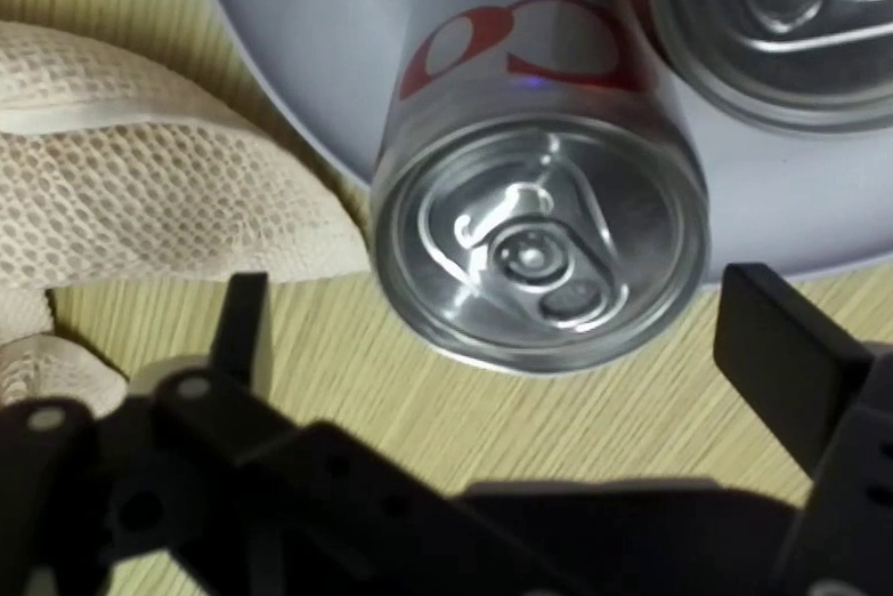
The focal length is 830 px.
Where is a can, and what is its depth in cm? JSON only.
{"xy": [541, 235], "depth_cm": 13.3}
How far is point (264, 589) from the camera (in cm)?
9.8
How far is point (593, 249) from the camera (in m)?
0.133
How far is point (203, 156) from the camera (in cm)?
24.9
